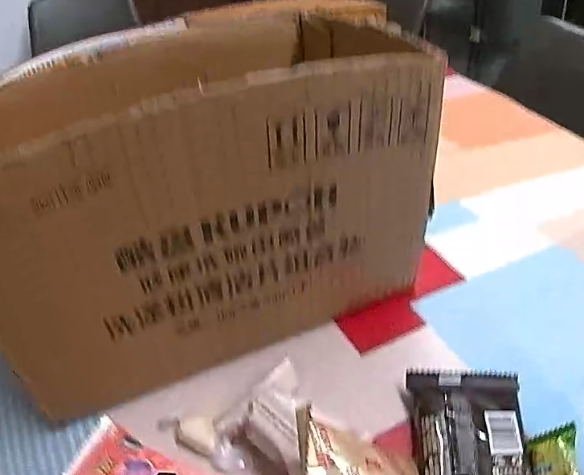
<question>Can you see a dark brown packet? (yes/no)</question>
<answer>Yes.</answer>
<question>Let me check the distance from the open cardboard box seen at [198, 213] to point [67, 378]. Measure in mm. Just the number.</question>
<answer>106</answer>
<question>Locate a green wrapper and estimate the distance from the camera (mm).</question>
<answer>[556, 470], 183 mm</answer>
